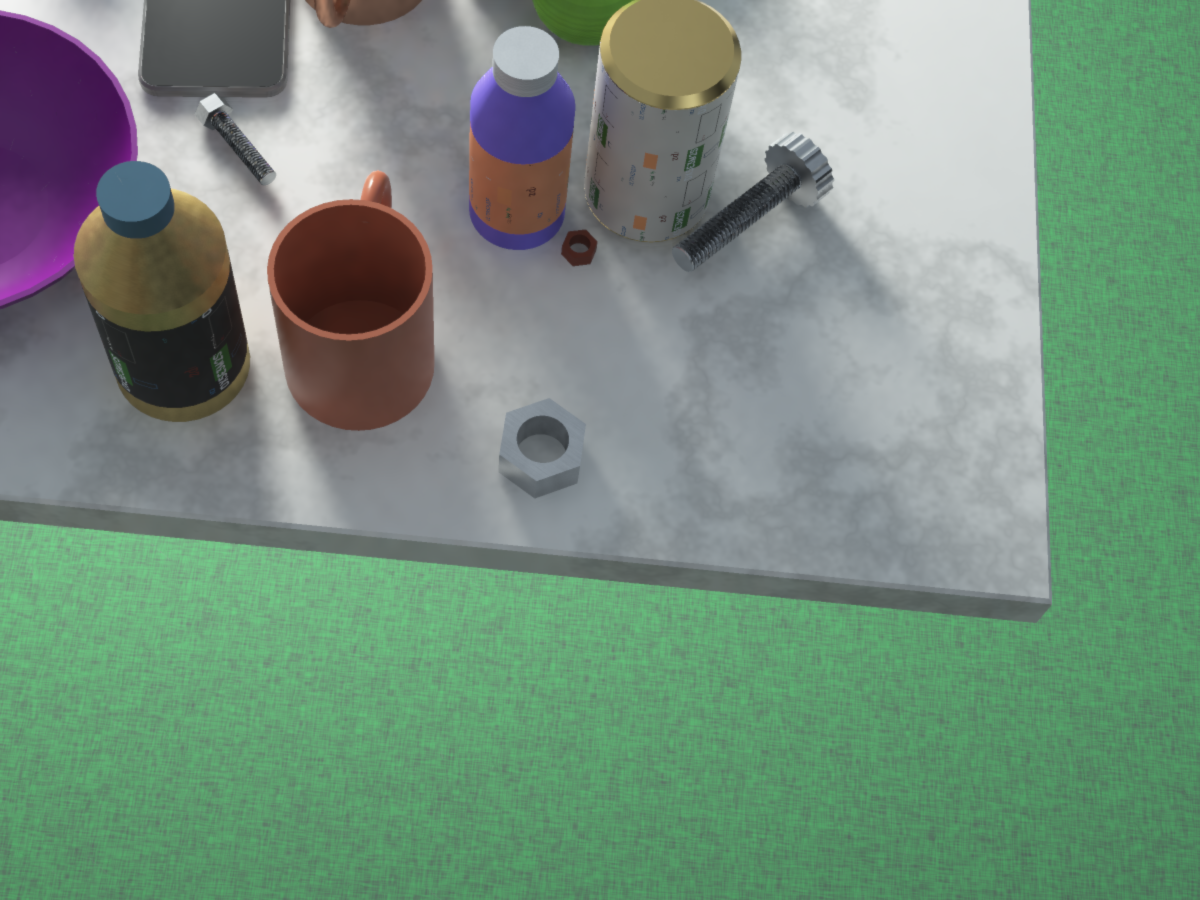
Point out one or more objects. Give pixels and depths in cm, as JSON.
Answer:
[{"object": "bolt", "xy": [784, 180], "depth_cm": 91.7}, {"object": "can", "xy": [659, 116], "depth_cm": 82.3}]

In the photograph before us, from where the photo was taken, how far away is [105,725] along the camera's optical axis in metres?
1.665

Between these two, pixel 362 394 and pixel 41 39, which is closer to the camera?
pixel 362 394

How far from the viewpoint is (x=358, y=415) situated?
851 mm

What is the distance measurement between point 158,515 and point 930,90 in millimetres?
471

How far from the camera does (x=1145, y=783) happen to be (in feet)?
5.626

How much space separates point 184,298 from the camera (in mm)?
770

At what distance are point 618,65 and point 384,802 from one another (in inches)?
39.14

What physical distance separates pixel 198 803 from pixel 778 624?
22.68 inches

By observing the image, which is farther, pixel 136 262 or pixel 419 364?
pixel 419 364

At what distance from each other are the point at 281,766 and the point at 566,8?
93.7cm

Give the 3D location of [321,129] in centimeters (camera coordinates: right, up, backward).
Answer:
(-14.6, 16.8, -94.0)

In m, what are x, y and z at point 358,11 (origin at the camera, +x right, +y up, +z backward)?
(-0.130, 0.235, -0.960)

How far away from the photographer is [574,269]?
2.999 feet

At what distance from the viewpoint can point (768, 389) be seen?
89.2 cm

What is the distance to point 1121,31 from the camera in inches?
83.12

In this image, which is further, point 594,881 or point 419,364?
point 594,881

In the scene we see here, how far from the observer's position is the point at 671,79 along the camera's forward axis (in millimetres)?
819
